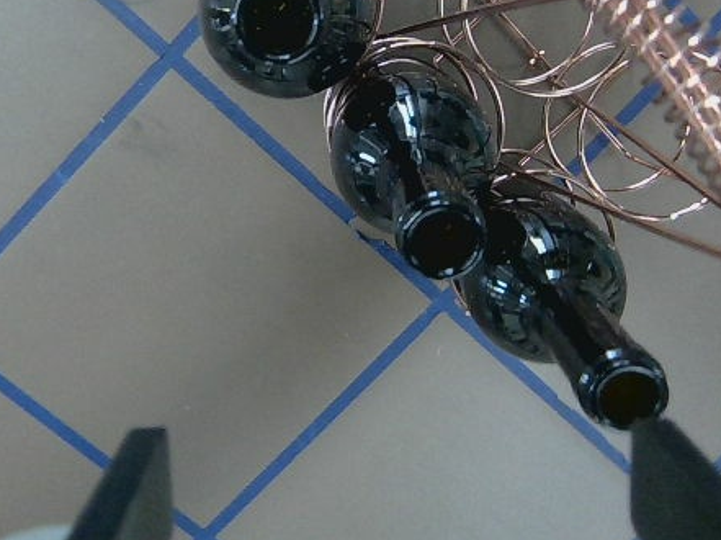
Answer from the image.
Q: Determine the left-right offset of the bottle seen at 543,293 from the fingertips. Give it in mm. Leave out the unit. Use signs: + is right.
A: +71
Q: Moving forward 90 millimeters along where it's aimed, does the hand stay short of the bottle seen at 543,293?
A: yes
